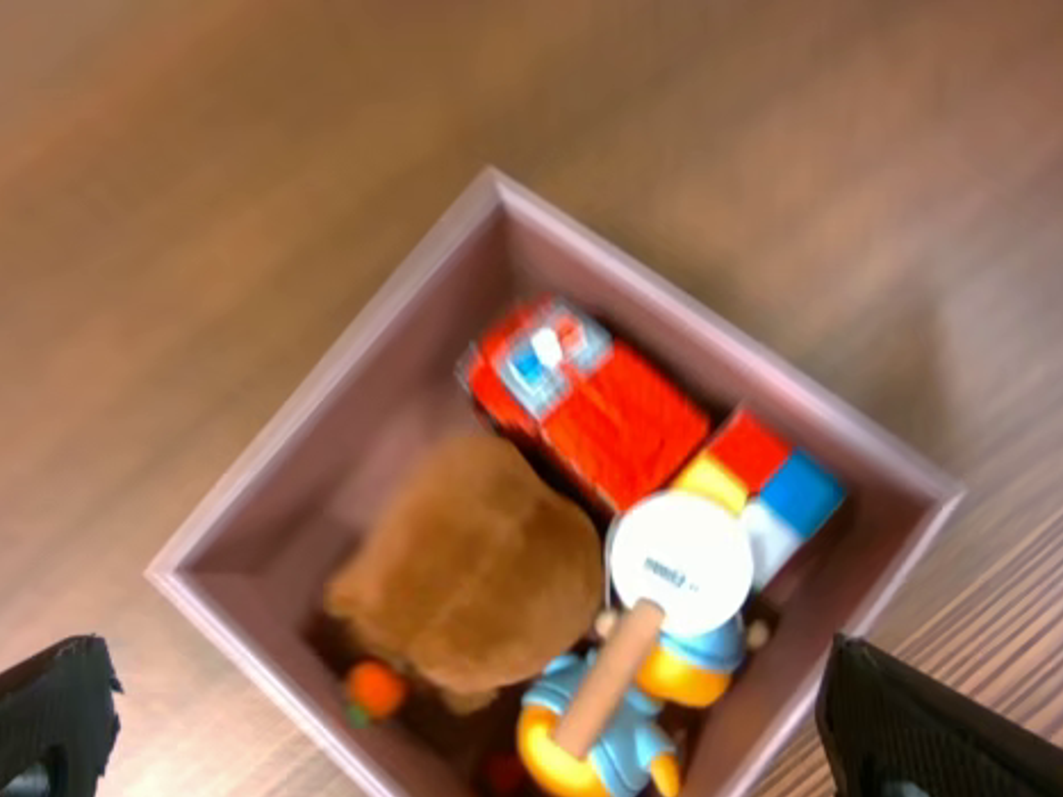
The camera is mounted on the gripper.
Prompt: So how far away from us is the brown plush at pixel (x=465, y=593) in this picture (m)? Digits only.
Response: 0.265

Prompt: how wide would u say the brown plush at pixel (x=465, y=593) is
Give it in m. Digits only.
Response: 0.081

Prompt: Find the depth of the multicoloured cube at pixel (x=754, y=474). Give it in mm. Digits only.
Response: 279

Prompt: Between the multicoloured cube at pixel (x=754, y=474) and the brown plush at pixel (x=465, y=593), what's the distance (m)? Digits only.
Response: 0.118

